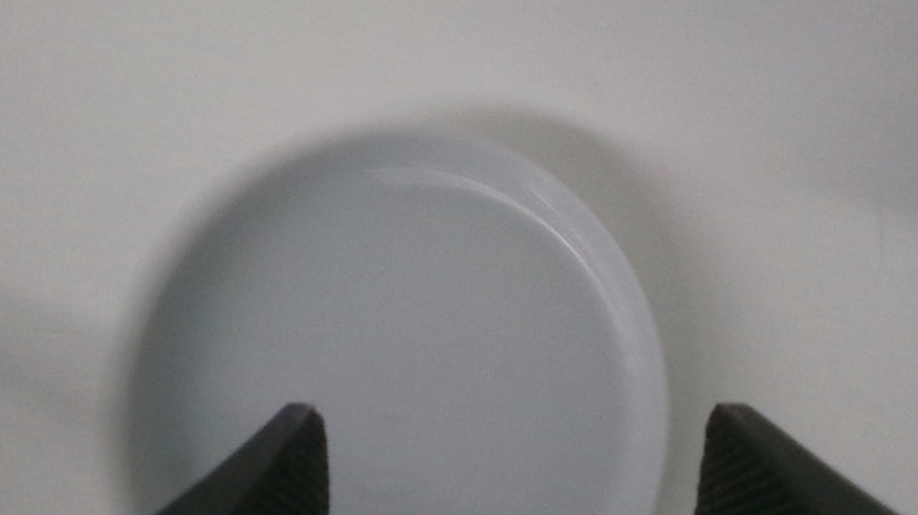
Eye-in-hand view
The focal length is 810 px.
Which direction and how far sideways to align the fingertips with the grey bowl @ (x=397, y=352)? left 30mm
